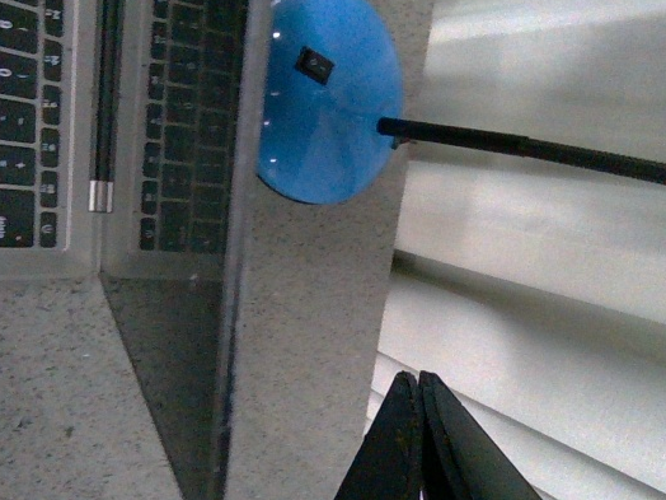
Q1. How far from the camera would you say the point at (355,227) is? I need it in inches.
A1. Around 15.4 in

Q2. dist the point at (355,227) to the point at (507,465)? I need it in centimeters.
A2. Around 32.5 cm

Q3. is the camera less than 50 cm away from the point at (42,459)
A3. Yes

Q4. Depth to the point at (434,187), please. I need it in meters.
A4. Around 0.403 m

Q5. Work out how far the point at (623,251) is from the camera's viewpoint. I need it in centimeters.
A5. Around 28.3 cm

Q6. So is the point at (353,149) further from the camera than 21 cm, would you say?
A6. Yes

